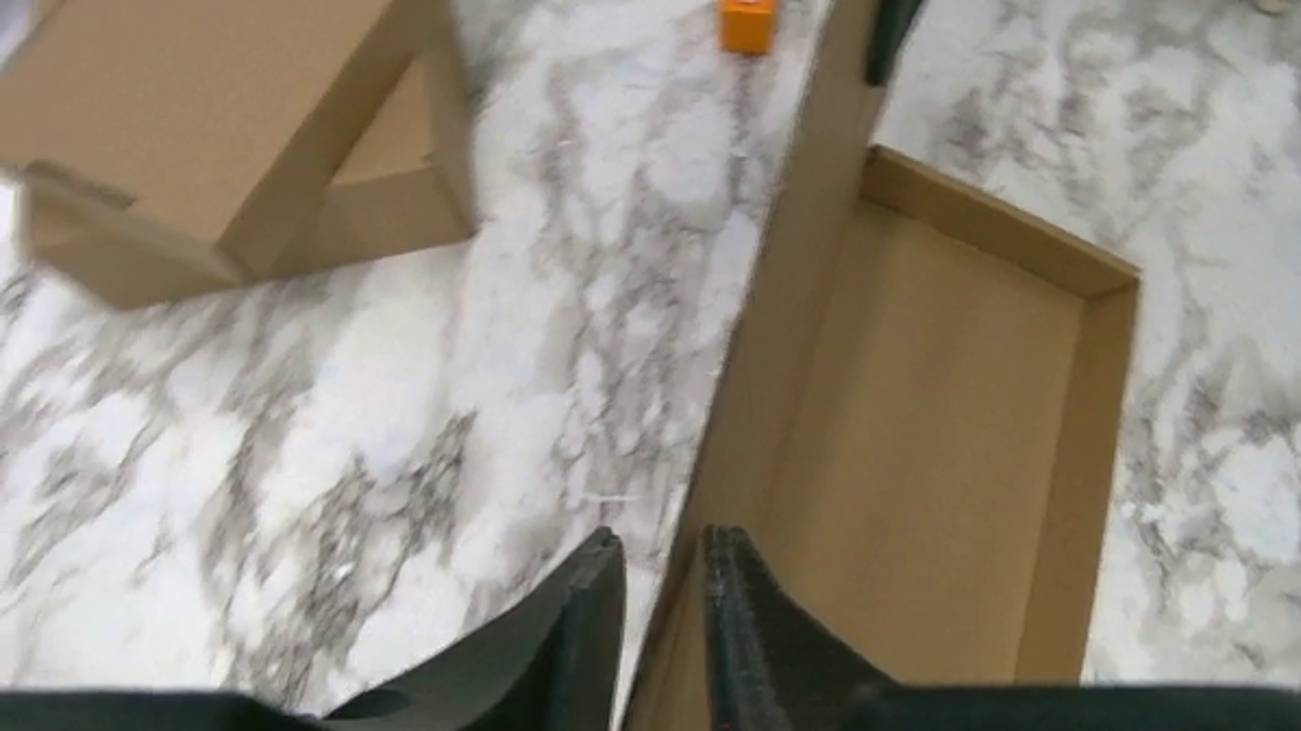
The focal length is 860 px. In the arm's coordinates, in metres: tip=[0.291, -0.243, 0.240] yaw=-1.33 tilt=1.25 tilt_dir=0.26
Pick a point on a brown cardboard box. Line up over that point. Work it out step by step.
Brown cardboard box: pixel (122, 92)
Spot straight below the gripper: (708, 678)
Error right in the picture ≈ -0.233 m
Error up in the picture ≈ 0.222 m
Picture right, in the arm's axes = (cos(yaw), sin(yaw)) = (cos(-1.33), sin(-1.33)) = (0.238, -0.971)
Picture up, in the arm's axes = (-sin(yaw), cos(yaw)) = (0.971, 0.238)
Move = error right × picture right + error up × picture up = -0.233 × (0.238, -0.971) + 0.222 × (0.971, 0.238) = (0.160, 0.279) m
Target = tip + move = (0.291, -0.243) + (0.160, 0.279) = (0.451, 0.036) m
Length of the move = √(0.160² + 0.279²) = 0.322 m
Lined up to begin with (within 0.02 m)? 0.322 ≥ 0.02, so no
